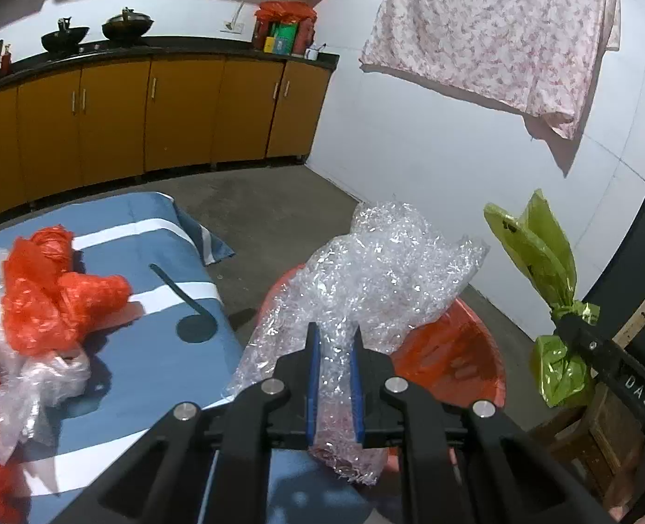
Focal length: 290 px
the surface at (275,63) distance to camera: 1354 millimeters
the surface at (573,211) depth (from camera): 811 millimeters
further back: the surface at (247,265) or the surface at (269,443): the surface at (247,265)
